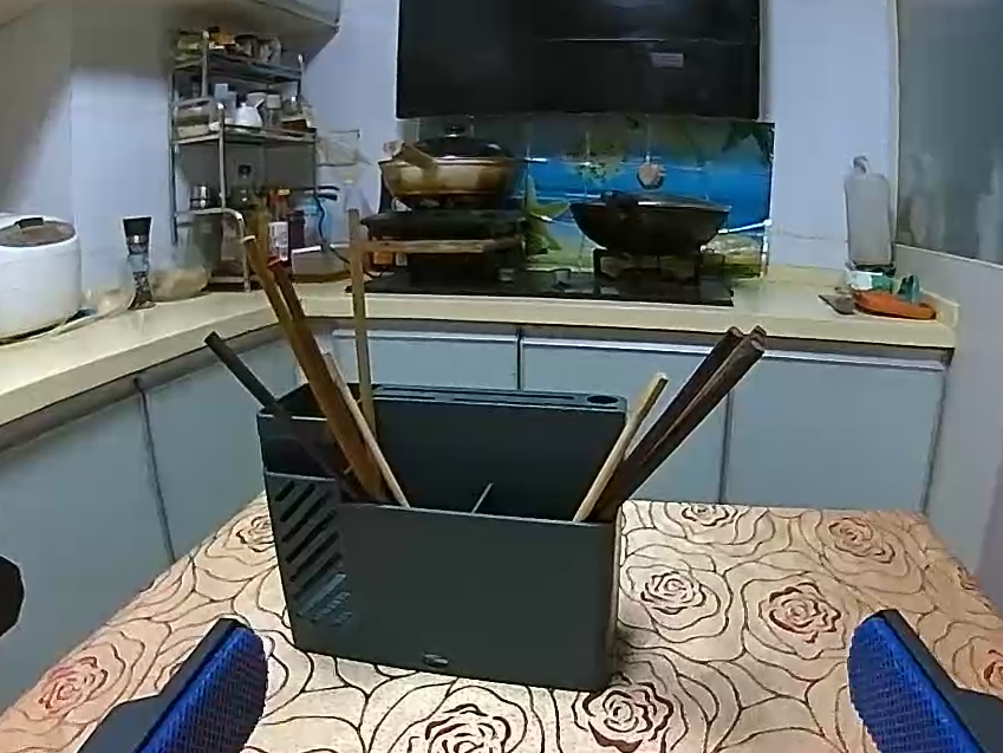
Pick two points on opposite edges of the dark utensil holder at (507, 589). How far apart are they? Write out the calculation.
Actual size ≈ 17.2 cm
Edge pixels: (429, 669), (443, 390)
Size in the image = √((443 − 429)² + (669 − 390)²) = 279 px
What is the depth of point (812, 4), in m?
1.460
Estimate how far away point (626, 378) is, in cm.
124.5
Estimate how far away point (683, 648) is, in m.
0.460
